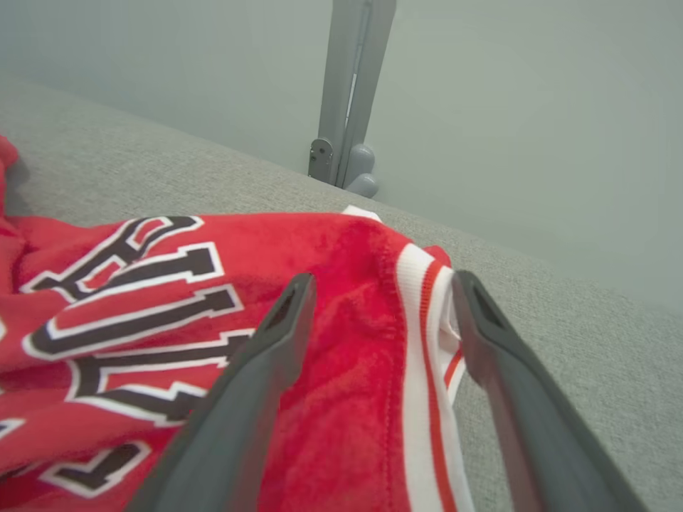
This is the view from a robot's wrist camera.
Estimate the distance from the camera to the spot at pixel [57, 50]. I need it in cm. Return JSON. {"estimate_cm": 59.1}
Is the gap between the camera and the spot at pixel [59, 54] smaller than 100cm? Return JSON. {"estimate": true}
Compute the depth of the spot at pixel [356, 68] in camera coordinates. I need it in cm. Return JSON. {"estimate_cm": 47.1}
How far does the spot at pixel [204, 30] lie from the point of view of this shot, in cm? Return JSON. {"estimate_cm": 49.1}
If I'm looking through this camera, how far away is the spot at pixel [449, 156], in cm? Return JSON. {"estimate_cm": 51.2}
